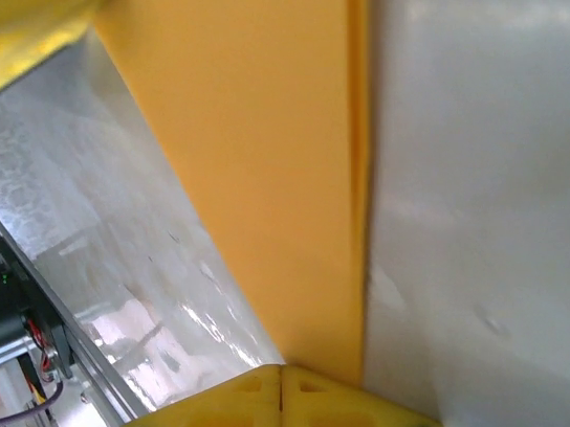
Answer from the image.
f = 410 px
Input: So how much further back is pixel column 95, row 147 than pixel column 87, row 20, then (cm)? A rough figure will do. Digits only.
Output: 4
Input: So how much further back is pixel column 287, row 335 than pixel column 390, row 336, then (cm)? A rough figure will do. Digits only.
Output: 2
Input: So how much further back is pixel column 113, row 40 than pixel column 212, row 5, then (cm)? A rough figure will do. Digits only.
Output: 3
